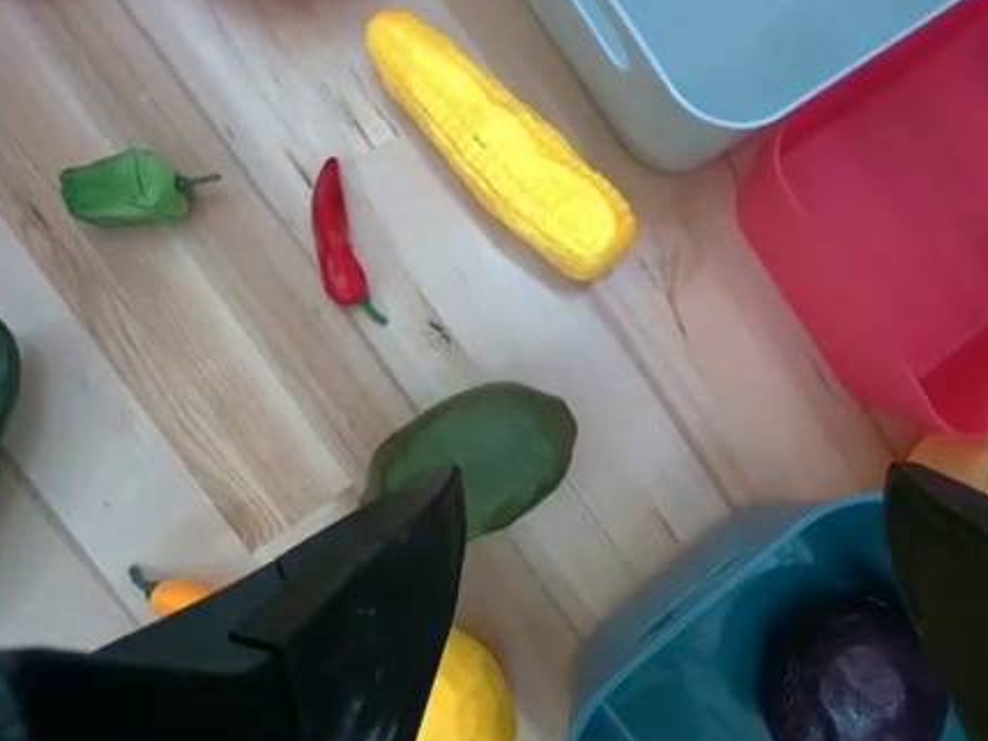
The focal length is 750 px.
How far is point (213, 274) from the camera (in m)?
0.270
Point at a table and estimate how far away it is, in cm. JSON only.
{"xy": [93, 392], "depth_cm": 26.2}
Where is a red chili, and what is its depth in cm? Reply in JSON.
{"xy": [337, 238], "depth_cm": 26.8}
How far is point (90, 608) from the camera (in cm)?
26.0
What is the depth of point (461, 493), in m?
0.105
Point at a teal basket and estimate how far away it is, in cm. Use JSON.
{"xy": [666, 624], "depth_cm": 22.7}
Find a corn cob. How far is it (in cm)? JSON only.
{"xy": [500, 143], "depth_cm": 25.4}
